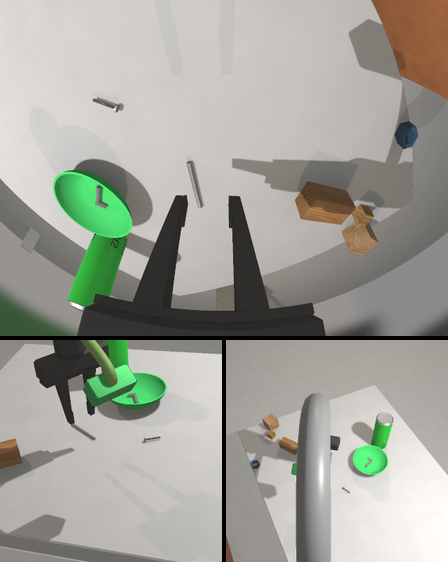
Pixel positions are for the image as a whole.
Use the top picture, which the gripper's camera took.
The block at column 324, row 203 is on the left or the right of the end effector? right
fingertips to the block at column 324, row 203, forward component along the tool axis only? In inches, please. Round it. 1
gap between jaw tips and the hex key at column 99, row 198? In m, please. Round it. 0.16
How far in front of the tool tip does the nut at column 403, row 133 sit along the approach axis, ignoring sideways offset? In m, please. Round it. 0.04
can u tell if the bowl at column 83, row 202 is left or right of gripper left
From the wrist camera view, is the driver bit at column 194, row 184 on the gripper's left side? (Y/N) Y
